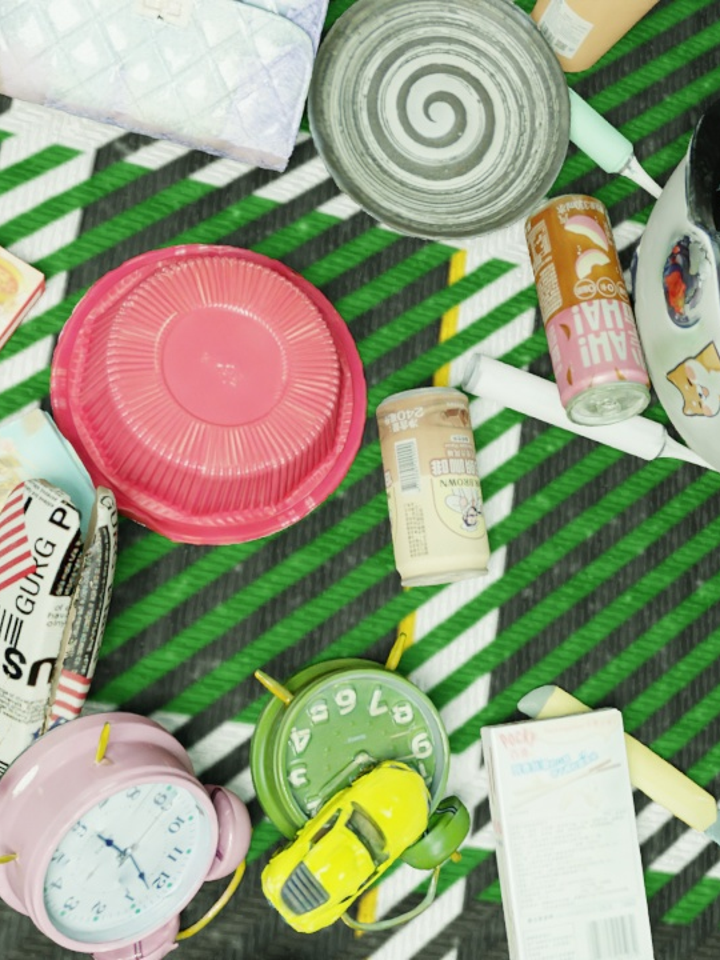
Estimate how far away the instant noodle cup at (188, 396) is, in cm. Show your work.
Endpoints: (50, 394), (366, 394)
Physical size ≈ 18.8 cm
Size in pixels = 366 − 50 = 316 px
Focal length ≈ 1220 px
Depth = focal length × physical size / size in pixels = 1220 × 18.8 / 316 = 72.6 cm
